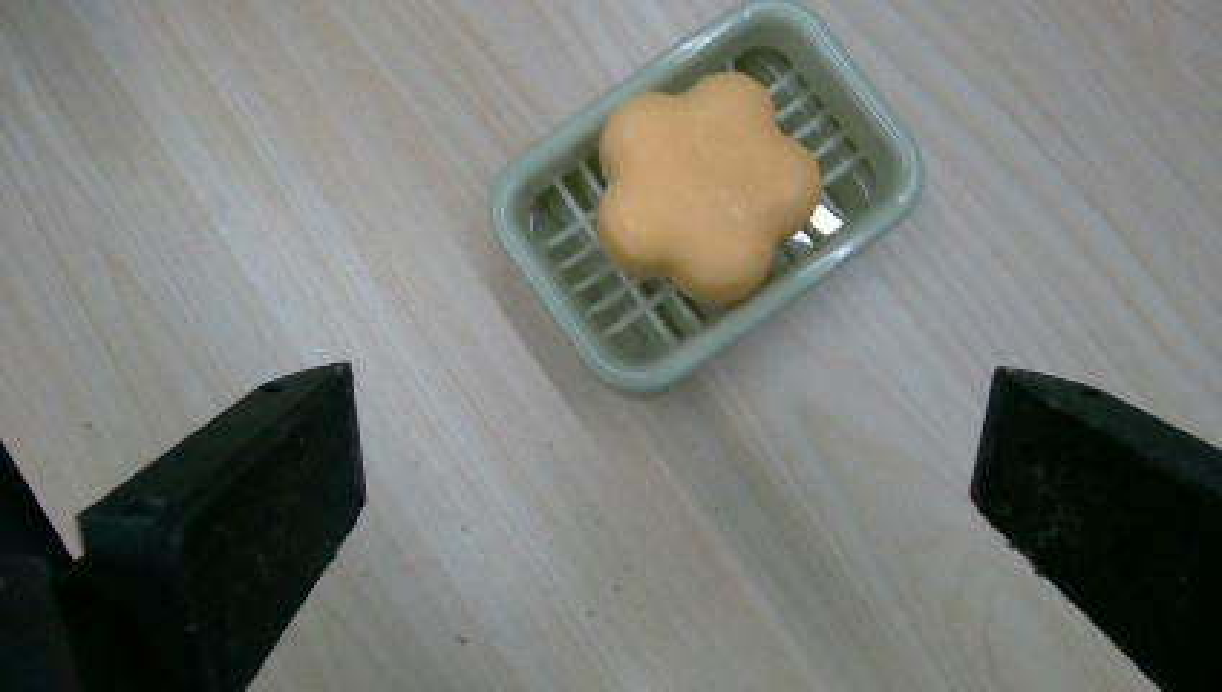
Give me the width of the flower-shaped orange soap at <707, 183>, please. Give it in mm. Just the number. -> 59
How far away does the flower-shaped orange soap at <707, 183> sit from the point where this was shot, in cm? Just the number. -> 16.9
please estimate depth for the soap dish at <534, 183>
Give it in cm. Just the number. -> 19.6
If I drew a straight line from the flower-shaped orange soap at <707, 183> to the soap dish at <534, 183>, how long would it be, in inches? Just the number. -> 2.3
